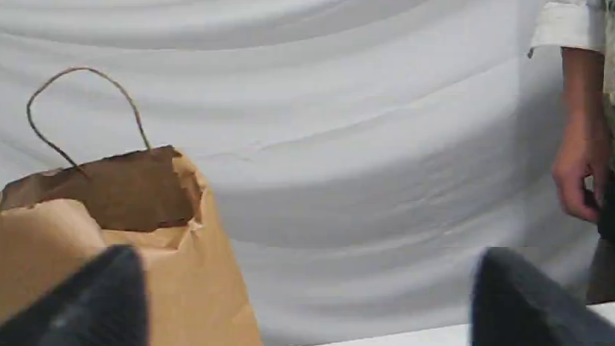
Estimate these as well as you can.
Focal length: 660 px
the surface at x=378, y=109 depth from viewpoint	984 mm.
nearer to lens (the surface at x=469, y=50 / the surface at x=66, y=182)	The surface at x=66, y=182.
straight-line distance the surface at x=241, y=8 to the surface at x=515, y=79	409 mm.
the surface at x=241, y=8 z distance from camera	967 mm.
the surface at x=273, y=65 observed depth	996 mm.
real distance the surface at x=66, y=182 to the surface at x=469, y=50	602 mm.
